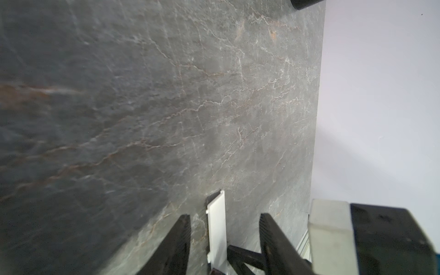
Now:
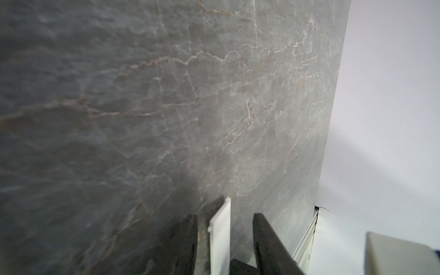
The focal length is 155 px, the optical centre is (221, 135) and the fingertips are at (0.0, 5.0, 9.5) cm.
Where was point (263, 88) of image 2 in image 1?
[250, 117]
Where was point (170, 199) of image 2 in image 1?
[187, 200]
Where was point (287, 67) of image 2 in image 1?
[269, 98]
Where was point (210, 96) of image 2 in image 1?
[212, 128]
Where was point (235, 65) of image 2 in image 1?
[228, 105]
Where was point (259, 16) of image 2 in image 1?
[244, 69]
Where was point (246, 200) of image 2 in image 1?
[241, 205]
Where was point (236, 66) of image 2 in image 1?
[229, 105]
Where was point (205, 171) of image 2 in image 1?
[209, 181]
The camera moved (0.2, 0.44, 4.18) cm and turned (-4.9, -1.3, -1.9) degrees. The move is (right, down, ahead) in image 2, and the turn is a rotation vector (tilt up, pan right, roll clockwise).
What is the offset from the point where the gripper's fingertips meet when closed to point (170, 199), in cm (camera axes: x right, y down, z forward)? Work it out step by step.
Match in image 1: (187, 200)
Lens distortion: small
Corrected for the turn = (187, 200) rotated by (4.9, 1.3, 1.9) degrees = (190, 184)
Parallax in x = 190 - 170 = 20 px
Pixels from centre = 190 - 221 = -31 px
Depth = (focal length * move right - pixels from centre * move ahead) / parallax = (155 * 0.2 - (-31) * 4.18) / 20 = (31 - (-129.58)) / 20 = 160.58 / 20 = 8.0 cm
Right of the camera: about -2.6 cm
Down from the camera: about 3.1 cm
From the fingertips = (right, down, depth) - fingertips = (-2.6, 3.1, 8.0) - (0.0, 5.0, 9.5) = (-2.6, -1.9, -1.5) cm
Between the fingers? no
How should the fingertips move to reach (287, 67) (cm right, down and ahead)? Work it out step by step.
Match in image 1: (269, 98)
Lens distortion: small
Corrected for the turn = (269, 98) rotated by (4.9, 1.3, 1.9) degrees = (276, 85)
Parallax in y = 85 - 67 = 18 px
Pixels from centre = 85 - 135 = -50 px
Depth = (focal length * move down - pixels from centre * move ahead) / parallax = (155 * 0.44 - (-50) * 4.18) / 18 = (68.2 - (-209)) / 18 = 277.2 / 18 = 15.4 cm
Right of the camera: about 6.6 cm
Down from the camera: about -6.3 cm
From the fingertips = (right, down, depth) - fingertips = (6.6, -6.3, 15.4) - (0.0, 5.0, 9.5) = (6.6, -11.3, 5.9) cm
Between the fingers? no
